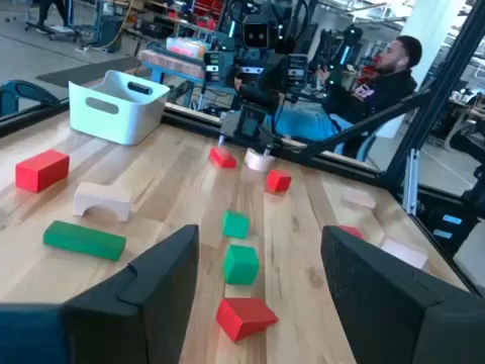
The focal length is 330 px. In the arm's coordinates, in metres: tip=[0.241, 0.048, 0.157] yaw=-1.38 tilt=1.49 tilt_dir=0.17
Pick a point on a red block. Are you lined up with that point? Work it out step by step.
Red block: pixel (42, 170)
Spot straight below the gripper: below the image
Offset right in the image ~ -0.212 m
Offset up in the image ~ 0.271 m
Image right, in the arm's axes = (cos(yaw), sin(yaw)) = (cos(-1.38), sin(-1.38)) = (0.190, -0.982)
Image up, in the arm's axes = (-sin(yaw), cos(yaw)) = (0.982, 0.190)
Move = offset right * image right + offset up * image up = -0.212 * (0.190, -0.982) + 0.271 * (0.982, 0.190) = (0.226, 0.260) m
Goal = tip + move = (0.241, 0.048) + (0.226, 0.260) = (0.467, 0.308) m
Length of the move = sqrt(0.226**2 + 0.260**2) = 0.344 m
Lined up (within 0.02 m)? 0.344 >= 0.02, so no
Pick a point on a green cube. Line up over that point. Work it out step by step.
Green cube: pixel (241, 261)
Spot straight below the gripper: below the image
Offset right in the image ~ 0.037 m
Offset up in the image ~ 0.190 m
Image right, in the arm's axes = (cos(yaw), sin(yaw)) = (cos(-1.38), sin(-1.38)) = (0.190, -0.982)
Image up, in the arm's axes = (-sin(yaw), cos(yaw)) = (0.982, 0.190)
Move = offset right * image right + offset up * image up = 0.037 * (0.190, -0.982) + 0.190 * (0.982, 0.190) = (0.194, 0.000) m
Goal = tip + move = (0.241, 0.048) + (0.194, 0.000) = (0.435, 0.048) m
Length of the move = sqrt(0.194**2 + 0.000**2) = 0.194 m
Already lined up (within 0.02 m)? 0.194 >= 0.02, so no
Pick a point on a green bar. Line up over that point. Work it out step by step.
Green bar: pixel (69, 237)
Spot straight below the gripper: below the image
Offset right in the image ~ -0.139 m
Offset up in the image ~ 0.182 m
Image right, in the arm's axes = (cos(yaw), sin(yaw)) = (cos(-1.38), sin(-1.38)) = (0.190, -0.982)
Image up, in the arm's axes = (-sin(yaw), cos(yaw)) = (0.982, 0.190)
Move = offset right * image right + offset up * image up = -0.139 * (0.190, -0.982) + 0.182 * (0.982, 0.190) = (0.152, 0.171) m
Goal = tip + move = (0.241, 0.048) + (0.152, 0.171) = (0.393, 0.219) m
Length of the move = sqrt(0.152**2 + 0.171**2) = 0.229 m
Already lined up (within 0.02 m)? 0.229 >= 0.02, so no
